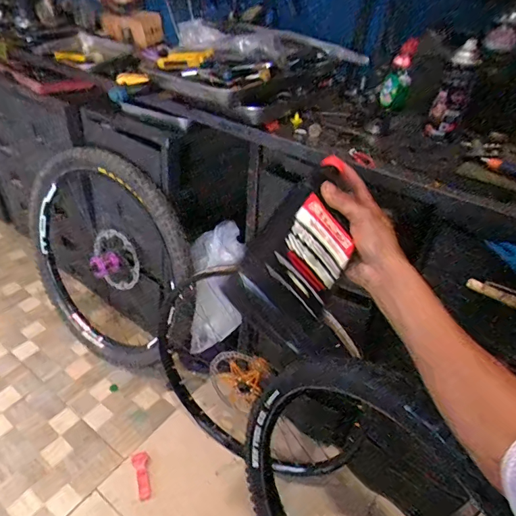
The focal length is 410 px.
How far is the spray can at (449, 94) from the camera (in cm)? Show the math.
Opposite edges: (475, 37), (436, 138)
True size ≈ 21.9 cm
Size in pixels = √((475 - 436)² + (138 - 37)²) = 108 px
Distance = focal length · true size / size in pixels = 410 · 21.9 / 108 = 83.1 cm
